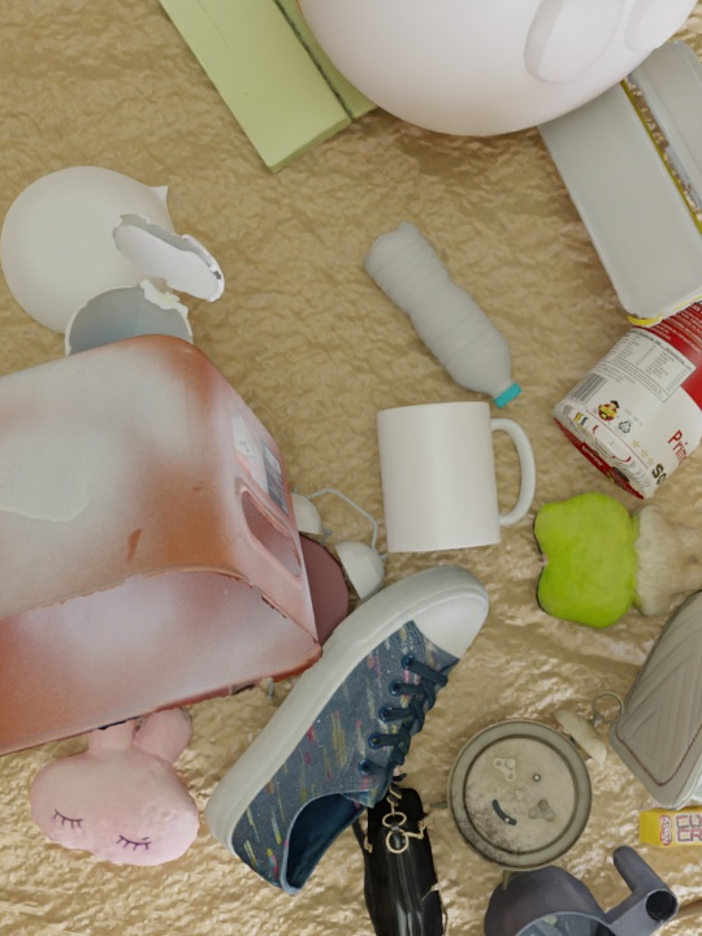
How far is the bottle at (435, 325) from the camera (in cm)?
79.1
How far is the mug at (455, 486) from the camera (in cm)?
78.2
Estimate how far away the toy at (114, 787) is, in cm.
76.6
